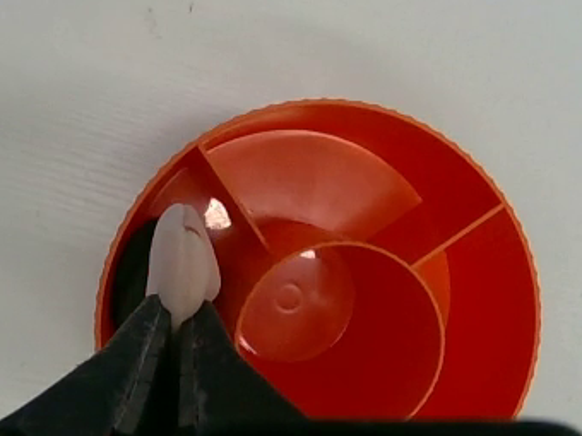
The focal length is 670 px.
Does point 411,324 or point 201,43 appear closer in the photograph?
point 411,324

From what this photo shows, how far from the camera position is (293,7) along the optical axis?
31.1 centimetres

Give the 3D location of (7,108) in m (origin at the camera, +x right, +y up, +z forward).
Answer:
(-0.128, 0.050, 0.290)

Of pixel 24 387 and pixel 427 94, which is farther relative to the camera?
pixel 427 94

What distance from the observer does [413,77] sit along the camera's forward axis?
32.3 centimetres

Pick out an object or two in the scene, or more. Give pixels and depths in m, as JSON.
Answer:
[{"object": "orange round compartmented holder", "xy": [486, 310], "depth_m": 0.247}]

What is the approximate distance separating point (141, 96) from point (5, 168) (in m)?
0.070

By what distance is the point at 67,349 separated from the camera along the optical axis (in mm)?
298

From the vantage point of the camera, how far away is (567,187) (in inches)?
13.29

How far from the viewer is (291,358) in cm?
26.9

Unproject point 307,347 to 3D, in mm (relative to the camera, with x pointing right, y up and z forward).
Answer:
(6, -52, 270)

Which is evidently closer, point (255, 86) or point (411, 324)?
point (411, 324)

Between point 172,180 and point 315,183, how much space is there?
5.7 cm

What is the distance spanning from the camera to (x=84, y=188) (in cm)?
29.7

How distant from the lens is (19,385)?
0.967 feet

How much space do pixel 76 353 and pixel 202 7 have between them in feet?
0.555

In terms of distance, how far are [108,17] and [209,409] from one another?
0.831ft

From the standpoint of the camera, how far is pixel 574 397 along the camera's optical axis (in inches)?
13.46
